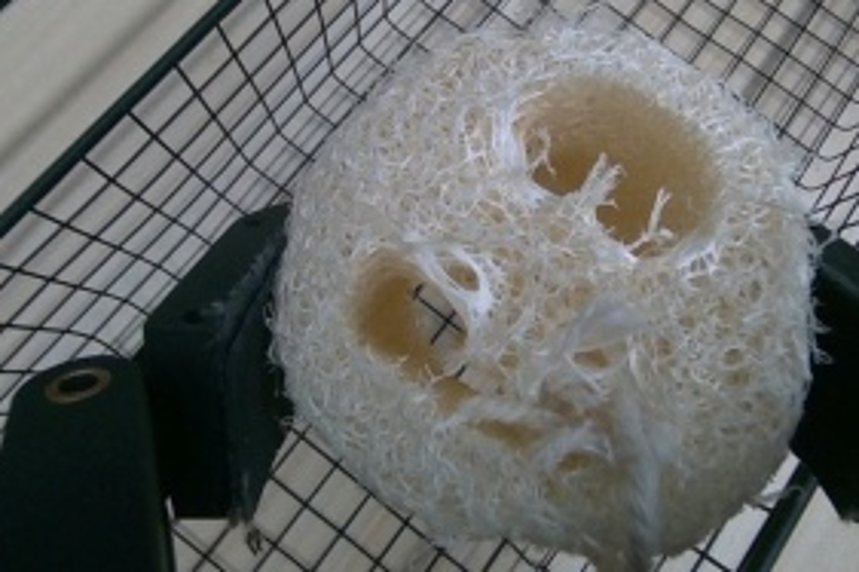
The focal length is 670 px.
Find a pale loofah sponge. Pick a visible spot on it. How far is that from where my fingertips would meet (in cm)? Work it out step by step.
Where the fingertips would meet: at (518, 249), depth ≈ 11.4 cm
Pale loofah sponge: at (545, 325), depth ≈ 6.0 cm
Ahead = object depth - fingertip depth = 6.0 - 11.4 = -5.4 cm
Right of the fingertips ≈ -0.2 cm
Down from the fingertips ≈ 0.3 cm
Total distance = √(ahead² + right² + down²) = √((-5.4)² + (-0.2)² + 0.3²) = 5.4 cm
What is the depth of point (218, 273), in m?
0.08
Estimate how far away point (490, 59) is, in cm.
6.9
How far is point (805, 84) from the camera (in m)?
0.23
